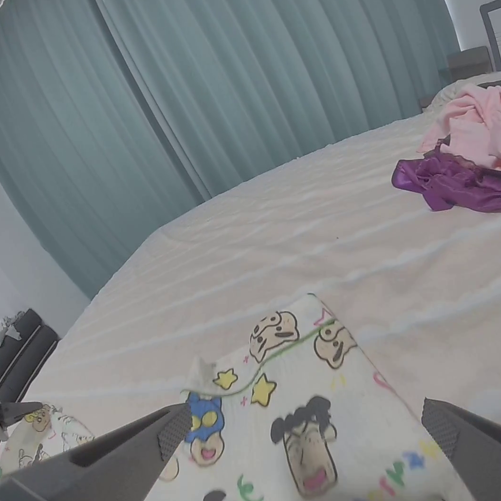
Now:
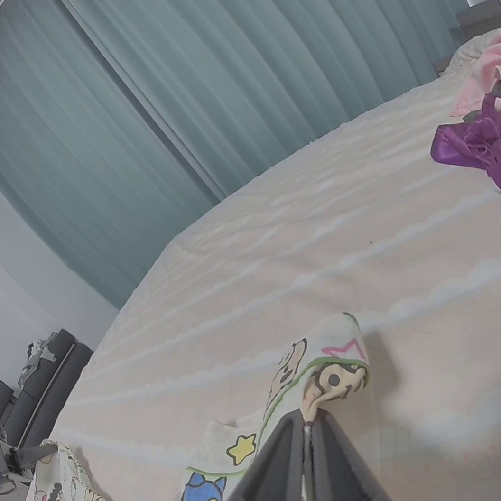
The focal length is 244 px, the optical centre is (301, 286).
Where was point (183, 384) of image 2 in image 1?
[182, 333]
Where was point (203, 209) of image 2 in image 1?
[189, 204]
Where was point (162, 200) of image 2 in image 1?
[148, 191]
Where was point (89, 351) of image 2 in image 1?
[55, 332]
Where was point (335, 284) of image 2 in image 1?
[309, 262]
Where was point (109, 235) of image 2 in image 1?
[89, 219]
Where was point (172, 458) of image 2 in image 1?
[172, 384]
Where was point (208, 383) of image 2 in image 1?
[206, 330]
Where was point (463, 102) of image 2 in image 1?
[427, 141]
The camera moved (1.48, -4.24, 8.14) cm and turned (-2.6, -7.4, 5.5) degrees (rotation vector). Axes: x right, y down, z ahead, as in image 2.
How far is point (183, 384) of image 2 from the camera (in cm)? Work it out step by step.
Same point in image 1: (182, 333)
Lens distortion: too large to triangulate
Estimated depth ≈ 22.9 cm
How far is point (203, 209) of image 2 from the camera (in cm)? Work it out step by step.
Same point in image 1: (189, 204)
Lens distortion: too large to triangulate
Estimated depth ≈ 144.4 cm
